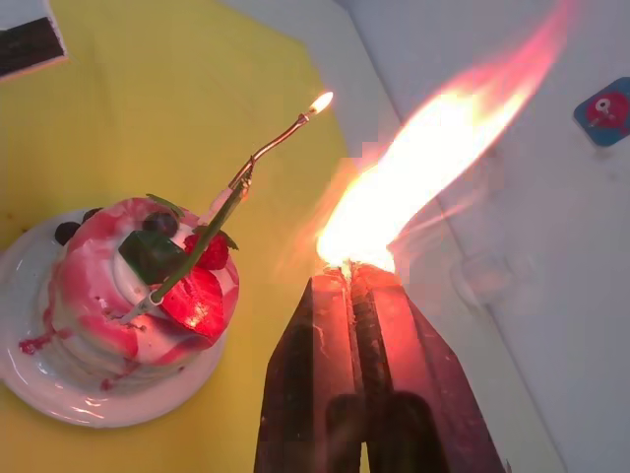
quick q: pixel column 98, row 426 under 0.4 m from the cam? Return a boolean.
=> true
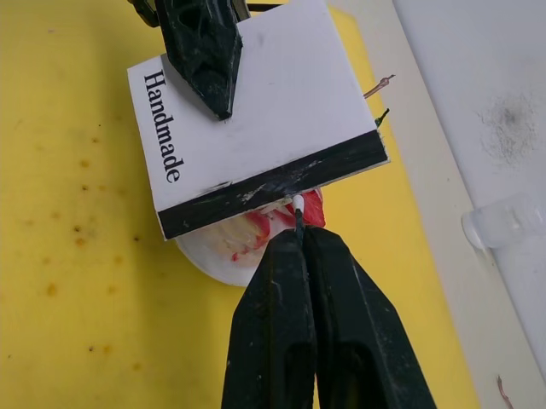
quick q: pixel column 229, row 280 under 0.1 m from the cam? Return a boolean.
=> false
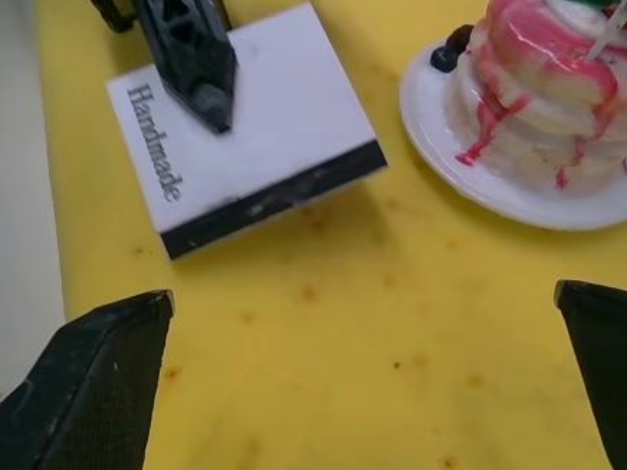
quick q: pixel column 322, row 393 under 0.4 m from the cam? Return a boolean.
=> true
